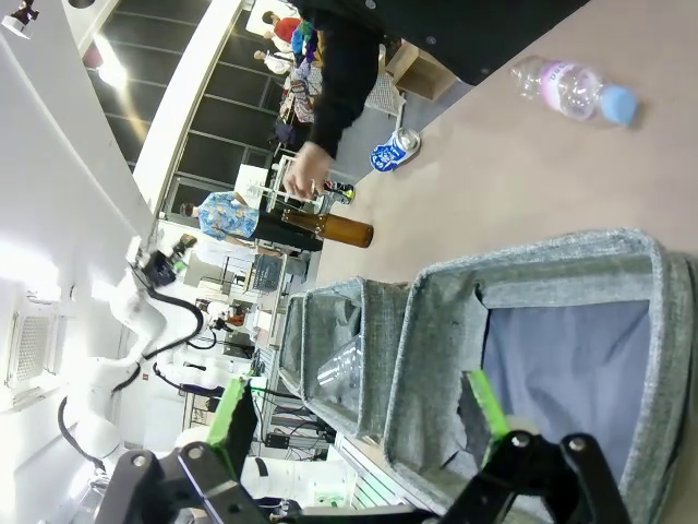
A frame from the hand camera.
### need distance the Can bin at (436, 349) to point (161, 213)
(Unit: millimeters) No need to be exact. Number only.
6118

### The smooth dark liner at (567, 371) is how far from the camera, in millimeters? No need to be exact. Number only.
296

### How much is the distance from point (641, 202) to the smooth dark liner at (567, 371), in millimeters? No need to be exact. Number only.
157

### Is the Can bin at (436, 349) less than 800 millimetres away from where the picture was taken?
Yes

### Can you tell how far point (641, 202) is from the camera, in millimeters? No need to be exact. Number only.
255

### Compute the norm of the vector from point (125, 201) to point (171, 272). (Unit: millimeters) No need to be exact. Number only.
3951

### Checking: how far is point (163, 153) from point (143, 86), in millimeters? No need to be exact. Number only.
1181

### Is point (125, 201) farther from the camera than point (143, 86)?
No

